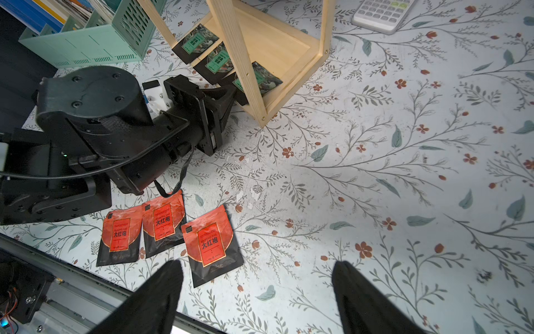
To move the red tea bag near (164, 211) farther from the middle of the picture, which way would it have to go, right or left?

Left

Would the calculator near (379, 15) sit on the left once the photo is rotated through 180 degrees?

Yes

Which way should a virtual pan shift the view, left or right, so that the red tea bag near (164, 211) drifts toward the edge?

Right

